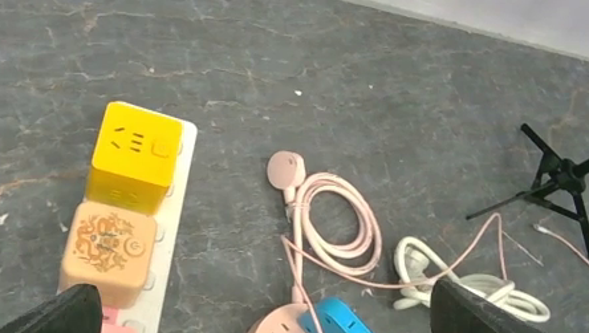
[request] Camera-to-spot at [495, 27] range? Use a full sentence.
[reply] In this image, the depth of the spot at [495, 27] is roughly 827 millimeters.
[request] What's the z-distance of the spot at [393, 28] from the camera? Use a full sentence.
[reply] Seen from the camera, the spot at [393, 28] lies at a depth of 745 millimeters.
[request] How far does the camera sit from the spot at [96, 88]? Use a full sentence.
[reply] The range from the camera to the spot at [96, 88] is 534 millimeters.
[request] How much distance separates the camera from the spot at [386, 299]? Use a full sentence.
[reply] From the lens, the spot at [386, 299] is about 556 millimeters away.
[request] The spot at [153, 308] — depth? Use a full sentence.
[reply] The spot at [153, 308] sits 432 millimeters from the camera.
